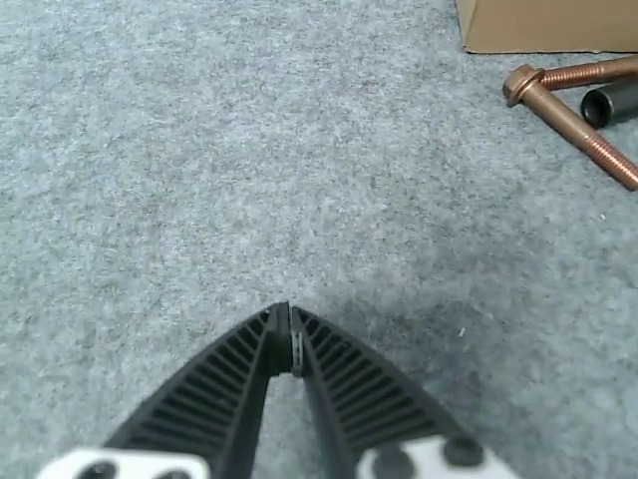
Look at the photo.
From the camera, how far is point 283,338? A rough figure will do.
Approx. 11 centimetres.

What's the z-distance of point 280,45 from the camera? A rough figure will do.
Approx. 25 centimetres.

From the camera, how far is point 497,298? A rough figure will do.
Approx. 18 centimetres.

